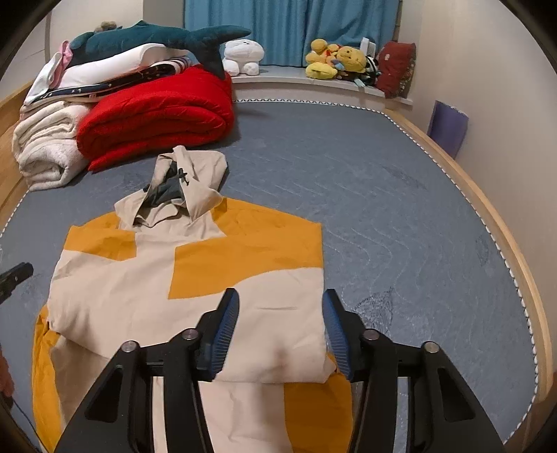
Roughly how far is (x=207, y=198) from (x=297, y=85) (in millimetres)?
901

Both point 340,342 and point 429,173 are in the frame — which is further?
point 429,173

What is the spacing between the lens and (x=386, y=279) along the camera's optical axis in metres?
0.346

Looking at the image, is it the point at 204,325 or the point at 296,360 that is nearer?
the point at 204,325

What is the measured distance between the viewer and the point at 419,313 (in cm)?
29.9

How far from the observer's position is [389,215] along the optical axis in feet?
1.488

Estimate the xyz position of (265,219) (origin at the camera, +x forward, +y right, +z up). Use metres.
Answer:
(0.415, -0.029, 0.032)

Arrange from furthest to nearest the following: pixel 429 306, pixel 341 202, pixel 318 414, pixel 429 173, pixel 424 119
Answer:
pixel 424 119 > pixel 429 173 > pixel 341 202 > pixel 429 306 > pixel 318 414

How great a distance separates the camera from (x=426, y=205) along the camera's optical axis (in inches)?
19.25

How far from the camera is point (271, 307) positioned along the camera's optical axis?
0.281 m

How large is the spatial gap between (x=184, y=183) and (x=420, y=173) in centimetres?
70.8

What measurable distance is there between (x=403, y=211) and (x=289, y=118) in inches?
24.23

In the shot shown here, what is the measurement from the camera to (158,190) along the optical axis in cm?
41.0

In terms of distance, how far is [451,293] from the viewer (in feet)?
1.049

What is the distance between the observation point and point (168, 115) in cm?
47.7

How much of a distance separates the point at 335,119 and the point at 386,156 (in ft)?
1.111

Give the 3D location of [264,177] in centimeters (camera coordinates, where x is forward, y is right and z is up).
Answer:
(52.1, -3.9, 14.4)
